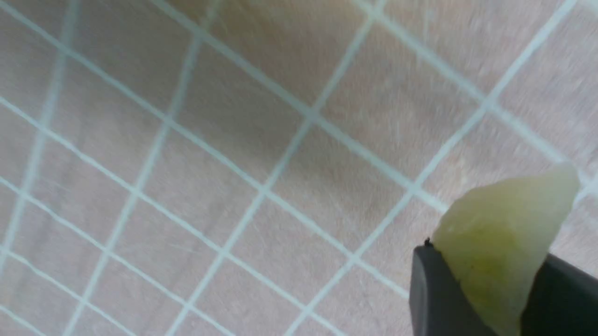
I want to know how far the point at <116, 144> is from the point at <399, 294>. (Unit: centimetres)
14.8
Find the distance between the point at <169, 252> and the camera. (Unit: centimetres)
21.3
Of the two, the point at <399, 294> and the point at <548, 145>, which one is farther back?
point at <399, 294>
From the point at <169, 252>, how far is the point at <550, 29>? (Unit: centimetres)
18.8
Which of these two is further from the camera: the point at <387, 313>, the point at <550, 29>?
point at <387, 313>
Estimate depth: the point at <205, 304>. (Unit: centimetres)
22.2
